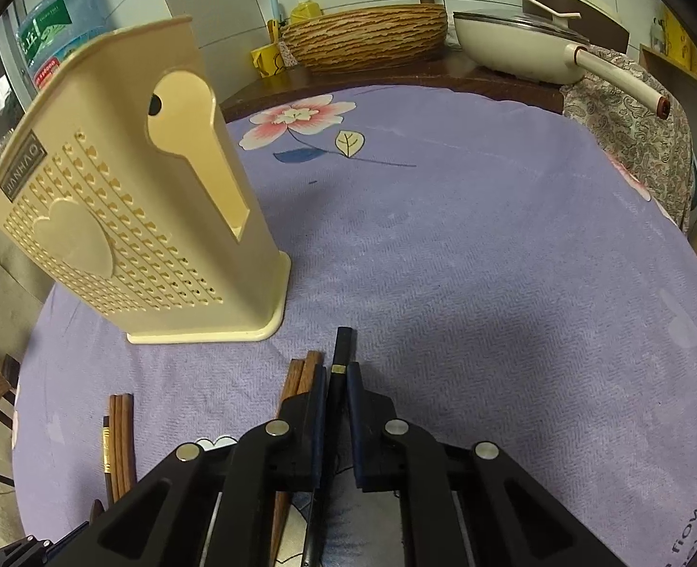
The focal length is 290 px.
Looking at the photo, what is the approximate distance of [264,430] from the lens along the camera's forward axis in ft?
0.241

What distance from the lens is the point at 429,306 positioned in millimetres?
140

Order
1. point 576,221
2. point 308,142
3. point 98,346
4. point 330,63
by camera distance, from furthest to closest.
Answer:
point 330,63
point 308,142
point 98,346
point 576,221

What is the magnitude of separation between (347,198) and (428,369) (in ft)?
0.444

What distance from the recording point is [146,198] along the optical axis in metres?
0.074

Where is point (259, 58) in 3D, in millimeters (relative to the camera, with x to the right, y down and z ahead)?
(-256, -680, 654)

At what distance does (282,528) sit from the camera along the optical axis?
89 millimetres

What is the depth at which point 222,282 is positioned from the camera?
0.116m

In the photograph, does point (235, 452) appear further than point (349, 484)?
No

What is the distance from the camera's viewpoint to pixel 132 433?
12.5 cm

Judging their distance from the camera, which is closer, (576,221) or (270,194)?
(576,221)

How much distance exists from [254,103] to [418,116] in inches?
17.06

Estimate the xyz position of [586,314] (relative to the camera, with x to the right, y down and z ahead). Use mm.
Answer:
(120, 14, 110)

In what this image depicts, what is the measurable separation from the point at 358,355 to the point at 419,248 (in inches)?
2.80

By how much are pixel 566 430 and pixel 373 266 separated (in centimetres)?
13.1

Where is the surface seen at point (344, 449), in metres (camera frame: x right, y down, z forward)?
(-0.001, 0.069, 0.109)

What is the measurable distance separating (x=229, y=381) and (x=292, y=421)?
0.238ft

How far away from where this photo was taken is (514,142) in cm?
20.8

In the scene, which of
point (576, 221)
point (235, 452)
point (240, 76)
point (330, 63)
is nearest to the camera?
point (235, 452)

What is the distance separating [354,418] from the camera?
8.3 centimetres

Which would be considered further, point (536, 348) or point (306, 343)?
point (306, 343)

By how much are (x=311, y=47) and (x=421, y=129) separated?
401mm

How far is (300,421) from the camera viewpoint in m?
0.082
